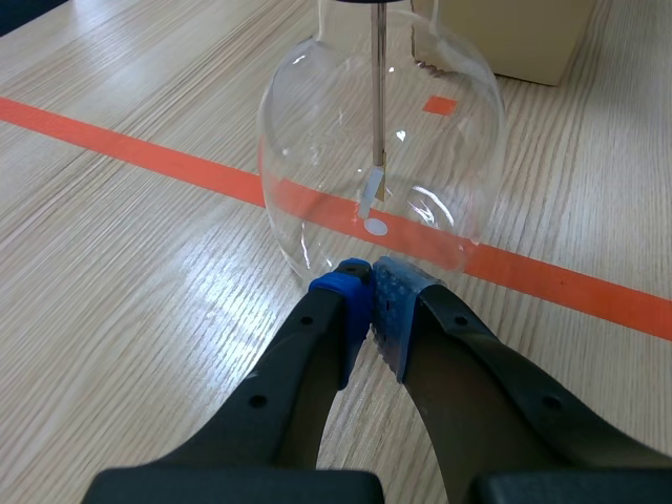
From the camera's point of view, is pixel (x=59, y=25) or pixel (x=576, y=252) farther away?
Pixel (x=59, y=25)

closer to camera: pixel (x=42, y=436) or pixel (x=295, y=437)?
Pixel (x=295, y=437)

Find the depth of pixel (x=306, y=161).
9.3 inches

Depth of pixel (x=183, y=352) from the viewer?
6.8 inches

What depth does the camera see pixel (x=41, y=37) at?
14.1 inches

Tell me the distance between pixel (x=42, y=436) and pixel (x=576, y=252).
9.4 inches

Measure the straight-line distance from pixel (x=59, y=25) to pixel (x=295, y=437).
18.0 inches

